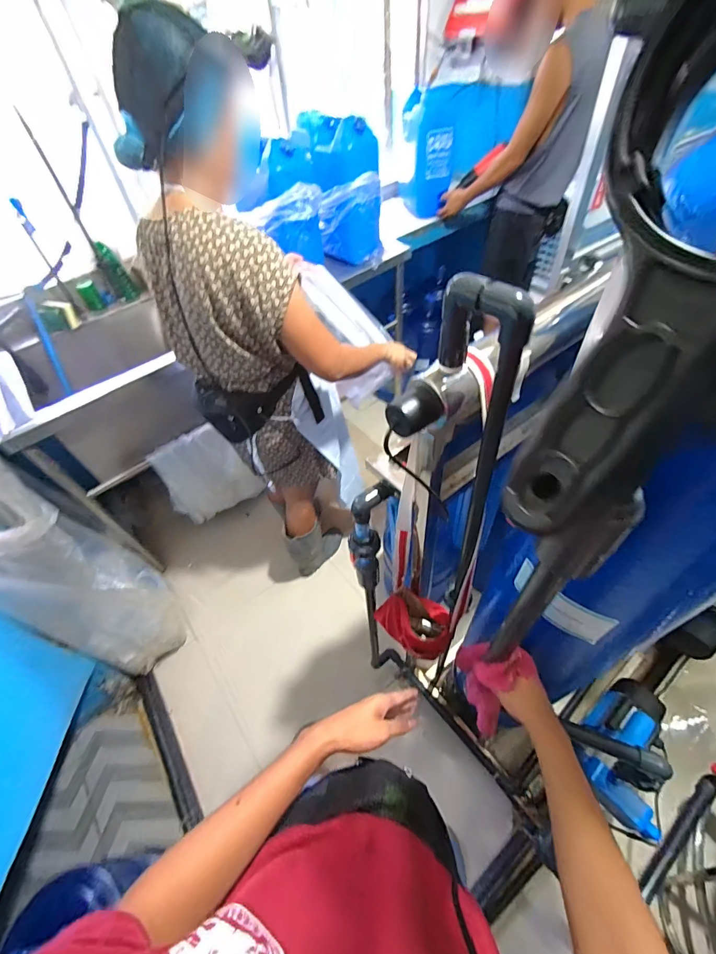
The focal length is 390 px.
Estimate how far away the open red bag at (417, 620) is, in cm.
84.4
